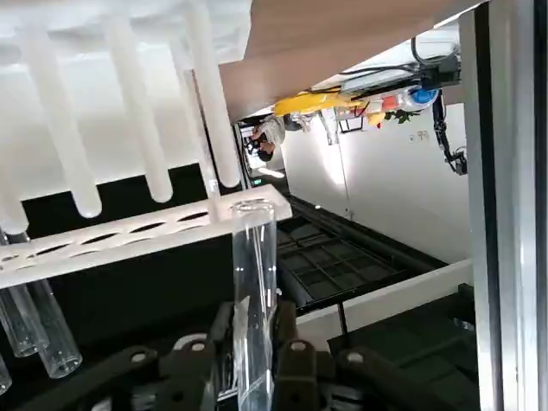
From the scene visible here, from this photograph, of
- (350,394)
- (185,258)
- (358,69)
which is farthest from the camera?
(185,258)

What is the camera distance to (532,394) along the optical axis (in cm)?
24.3

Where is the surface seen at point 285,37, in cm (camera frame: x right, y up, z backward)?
(0.8, 11.3, -22.7)

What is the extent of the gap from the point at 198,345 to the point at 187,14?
11.7cm

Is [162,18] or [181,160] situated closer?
[162,18]

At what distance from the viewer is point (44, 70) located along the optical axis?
124 millimetres

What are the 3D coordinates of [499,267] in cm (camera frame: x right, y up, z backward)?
(15.9, -4.4, -23.3)

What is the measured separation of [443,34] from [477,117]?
0.597ft

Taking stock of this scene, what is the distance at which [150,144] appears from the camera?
0.437ft

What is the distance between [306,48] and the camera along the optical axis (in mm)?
269

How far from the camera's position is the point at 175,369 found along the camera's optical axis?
0.095 meters

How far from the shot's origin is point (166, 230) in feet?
0.570

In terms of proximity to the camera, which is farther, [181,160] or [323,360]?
[181,160]

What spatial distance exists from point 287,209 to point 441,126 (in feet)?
3.956

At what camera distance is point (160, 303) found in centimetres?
138.1

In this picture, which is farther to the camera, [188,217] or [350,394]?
[188,217]

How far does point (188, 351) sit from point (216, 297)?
1394 mm

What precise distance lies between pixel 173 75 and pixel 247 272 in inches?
4.13

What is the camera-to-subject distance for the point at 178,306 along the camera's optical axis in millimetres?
1401

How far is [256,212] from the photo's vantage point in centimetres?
13.6

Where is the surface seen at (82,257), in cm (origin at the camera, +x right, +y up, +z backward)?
(-8.4, -2.3, -14.6)

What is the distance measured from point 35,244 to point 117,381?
0.146 metres

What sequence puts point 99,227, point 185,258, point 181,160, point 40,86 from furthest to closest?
1. point 185,258
2. point 99,227
3. point 181,160
4. point 40,86
